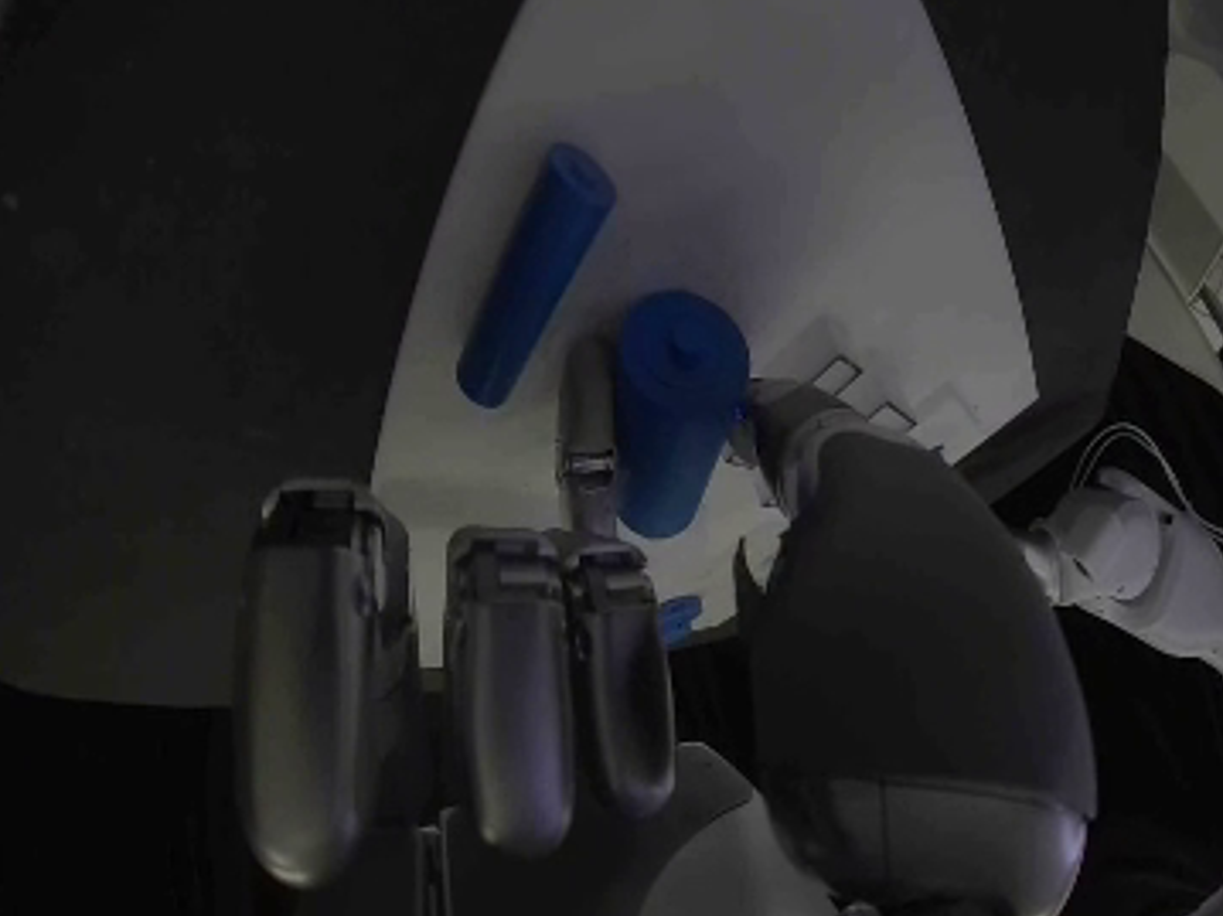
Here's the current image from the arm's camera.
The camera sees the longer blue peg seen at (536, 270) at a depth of 3.1 in.
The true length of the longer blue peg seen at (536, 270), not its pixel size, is 2.0 in.
